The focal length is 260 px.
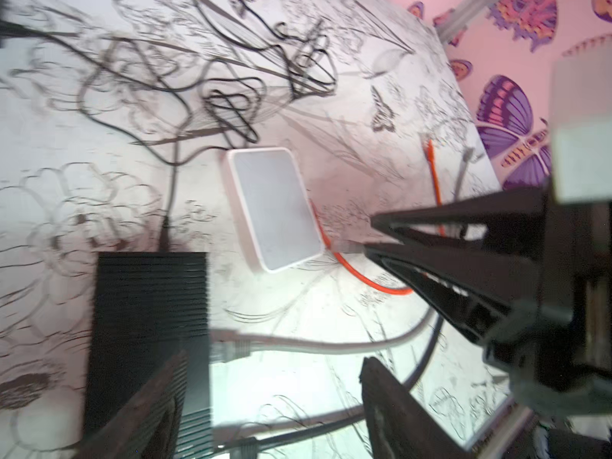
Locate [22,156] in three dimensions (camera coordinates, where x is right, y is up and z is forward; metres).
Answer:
(-0.181, 0.044, 0.142)

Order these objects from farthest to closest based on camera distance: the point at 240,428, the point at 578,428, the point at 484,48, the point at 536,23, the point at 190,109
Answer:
the point at 484,48, the point at 536,23, the point at 578,428, the point at 190,109, the point at 240,428

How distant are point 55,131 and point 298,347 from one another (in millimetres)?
238

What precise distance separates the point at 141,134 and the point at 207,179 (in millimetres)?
60

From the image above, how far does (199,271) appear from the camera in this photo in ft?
0.547

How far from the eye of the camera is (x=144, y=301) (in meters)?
0.144

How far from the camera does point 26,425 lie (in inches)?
4.66

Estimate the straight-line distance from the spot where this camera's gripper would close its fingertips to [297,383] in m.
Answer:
0.141

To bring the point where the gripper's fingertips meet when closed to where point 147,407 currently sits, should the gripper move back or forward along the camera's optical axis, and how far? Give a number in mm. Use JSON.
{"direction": "back", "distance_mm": 30}

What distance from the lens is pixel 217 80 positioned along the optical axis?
0.812ft

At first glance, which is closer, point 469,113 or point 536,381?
point 536,381

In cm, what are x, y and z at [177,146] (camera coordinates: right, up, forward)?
(-11.0, 6.6, 20.6)

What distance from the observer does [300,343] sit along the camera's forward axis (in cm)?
22.7

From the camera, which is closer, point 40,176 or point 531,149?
point 40,176

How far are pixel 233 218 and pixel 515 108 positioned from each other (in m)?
0.719

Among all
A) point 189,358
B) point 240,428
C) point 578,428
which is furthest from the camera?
point 578,428

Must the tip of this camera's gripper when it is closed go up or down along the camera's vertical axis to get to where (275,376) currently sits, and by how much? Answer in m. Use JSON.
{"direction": "down", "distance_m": 0.060}

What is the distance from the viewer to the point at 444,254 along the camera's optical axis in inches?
5.64

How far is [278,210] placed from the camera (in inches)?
8.79

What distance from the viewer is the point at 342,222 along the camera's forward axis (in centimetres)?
30.0

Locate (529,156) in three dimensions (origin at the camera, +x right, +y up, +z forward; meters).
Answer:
(0.481, 0.151, 0.631)

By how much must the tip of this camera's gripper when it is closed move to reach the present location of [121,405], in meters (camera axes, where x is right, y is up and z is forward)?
(-0.084, -0.038, 0.032)

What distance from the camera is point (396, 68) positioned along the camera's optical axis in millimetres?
500

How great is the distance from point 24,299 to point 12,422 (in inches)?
2.27

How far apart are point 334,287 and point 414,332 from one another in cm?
12.3

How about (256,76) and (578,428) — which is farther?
(578,428)

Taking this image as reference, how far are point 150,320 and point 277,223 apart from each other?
115 mm
